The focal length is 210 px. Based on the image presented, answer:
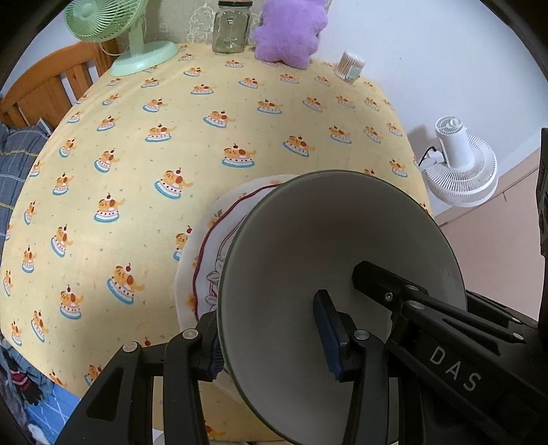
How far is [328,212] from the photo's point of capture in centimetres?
10.8

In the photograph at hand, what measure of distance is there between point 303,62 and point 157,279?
46.8 cm

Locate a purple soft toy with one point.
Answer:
[289,33]

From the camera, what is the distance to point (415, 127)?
1.796 ft

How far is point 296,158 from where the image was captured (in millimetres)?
249

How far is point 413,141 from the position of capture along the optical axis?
610mm

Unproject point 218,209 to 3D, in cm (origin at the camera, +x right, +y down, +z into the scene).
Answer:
(-4.7, -2.4, 16.2)

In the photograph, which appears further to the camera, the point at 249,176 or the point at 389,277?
the point at 249,176

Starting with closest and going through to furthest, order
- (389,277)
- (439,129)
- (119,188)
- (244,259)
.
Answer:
1. (244,259)
2. (389,277)
3. (119,188)
4. (439,129)

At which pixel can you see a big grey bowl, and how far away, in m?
(308, 246), 0.116 m

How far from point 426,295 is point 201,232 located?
150mm

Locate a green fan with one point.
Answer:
[102,24]

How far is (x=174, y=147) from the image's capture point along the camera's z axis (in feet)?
0.71

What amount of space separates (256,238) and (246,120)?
0.785 ft

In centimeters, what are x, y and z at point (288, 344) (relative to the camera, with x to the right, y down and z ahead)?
(0.6, 5.6, 10.2)

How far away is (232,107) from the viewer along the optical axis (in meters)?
0.26

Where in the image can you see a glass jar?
(231, 29)

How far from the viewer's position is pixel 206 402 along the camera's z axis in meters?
0.14

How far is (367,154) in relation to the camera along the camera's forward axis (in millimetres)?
287

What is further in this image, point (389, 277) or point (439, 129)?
point (439, 129)

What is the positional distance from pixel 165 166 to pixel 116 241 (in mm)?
101
